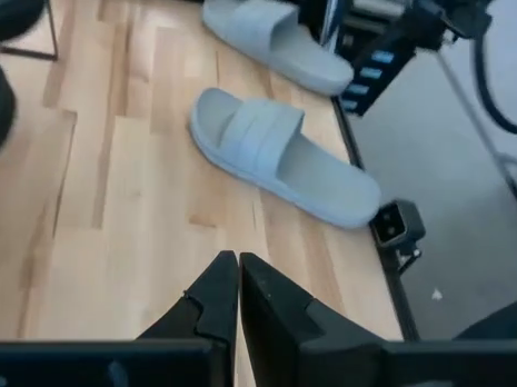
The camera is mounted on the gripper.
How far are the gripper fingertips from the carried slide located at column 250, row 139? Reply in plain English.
Around 314mm, I'd say.
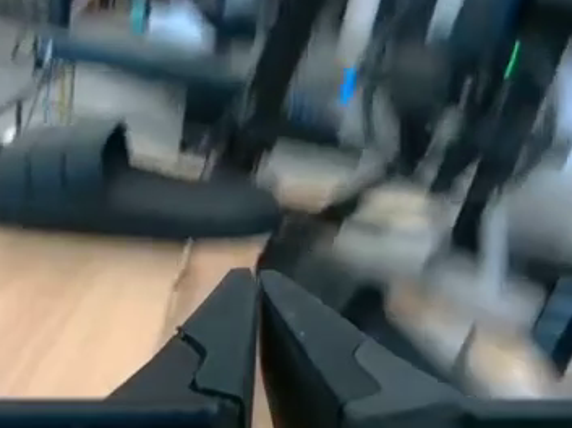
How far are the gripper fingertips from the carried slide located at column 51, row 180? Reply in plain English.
Around 290mm, I'd say.
